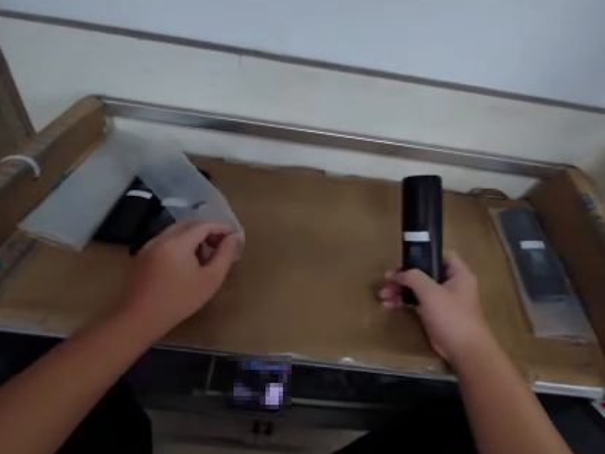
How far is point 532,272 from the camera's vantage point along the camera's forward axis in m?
0.524

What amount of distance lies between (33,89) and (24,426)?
481 mm

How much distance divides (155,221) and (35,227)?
112 millimetres

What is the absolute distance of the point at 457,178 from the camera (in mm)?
627

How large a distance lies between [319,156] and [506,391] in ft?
1.316

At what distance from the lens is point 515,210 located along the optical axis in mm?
594

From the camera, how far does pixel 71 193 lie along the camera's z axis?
50.4 cm

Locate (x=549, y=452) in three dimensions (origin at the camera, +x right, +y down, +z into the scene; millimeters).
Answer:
(175, 209, 335)

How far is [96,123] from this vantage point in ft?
1.770

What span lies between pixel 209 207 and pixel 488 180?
1.265 ft

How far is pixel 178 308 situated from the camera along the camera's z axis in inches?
15.33

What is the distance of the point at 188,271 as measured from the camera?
400mm

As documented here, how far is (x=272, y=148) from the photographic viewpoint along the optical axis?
600mm

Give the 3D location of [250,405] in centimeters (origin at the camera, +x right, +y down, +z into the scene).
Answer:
(-6.7, 30.7, 63.7)

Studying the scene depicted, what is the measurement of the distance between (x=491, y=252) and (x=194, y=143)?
1.379 feet

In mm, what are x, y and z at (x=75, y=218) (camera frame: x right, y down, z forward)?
(-233, -13, 485)

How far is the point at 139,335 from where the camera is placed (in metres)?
0.369
